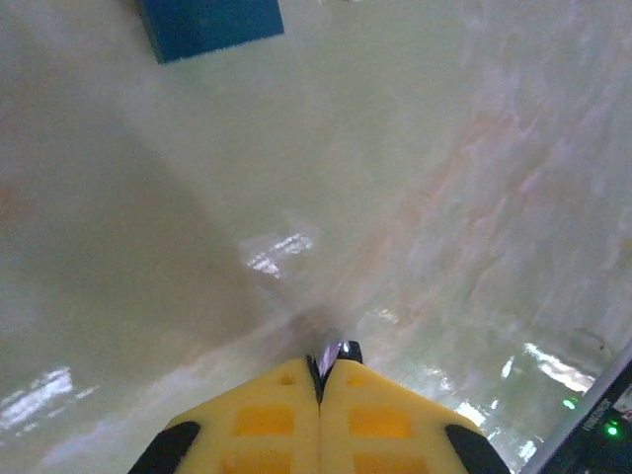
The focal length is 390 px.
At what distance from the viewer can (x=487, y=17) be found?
11.8 centimetres

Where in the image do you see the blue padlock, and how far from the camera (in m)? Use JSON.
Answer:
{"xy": [209, 26], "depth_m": 0.066}

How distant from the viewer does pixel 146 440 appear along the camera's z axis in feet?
0.32

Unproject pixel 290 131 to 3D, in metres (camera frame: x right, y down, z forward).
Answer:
(-0.006, -0.025, 0.092)

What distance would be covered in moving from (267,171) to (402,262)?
0.203 ft

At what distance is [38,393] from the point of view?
79 mm

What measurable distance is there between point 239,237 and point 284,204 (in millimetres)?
14

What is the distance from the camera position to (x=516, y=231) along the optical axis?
17.1 centimetres

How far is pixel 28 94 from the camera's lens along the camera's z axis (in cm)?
6.3

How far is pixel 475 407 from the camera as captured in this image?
20.7 cm

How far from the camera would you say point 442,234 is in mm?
140

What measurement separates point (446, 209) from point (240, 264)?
7.8 cm

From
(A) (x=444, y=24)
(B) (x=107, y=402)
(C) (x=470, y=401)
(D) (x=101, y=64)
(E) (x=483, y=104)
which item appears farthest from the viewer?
(C) (x=470, y=401)

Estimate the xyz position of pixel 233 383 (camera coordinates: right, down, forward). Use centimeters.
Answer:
(-2.3, 4.1, 10.7)

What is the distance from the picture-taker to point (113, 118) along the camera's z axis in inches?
2.79

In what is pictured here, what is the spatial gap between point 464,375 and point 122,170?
176 millimetres

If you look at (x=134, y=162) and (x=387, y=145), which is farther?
(x=387, y=145)

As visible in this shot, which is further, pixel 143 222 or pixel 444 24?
pixel 444 24
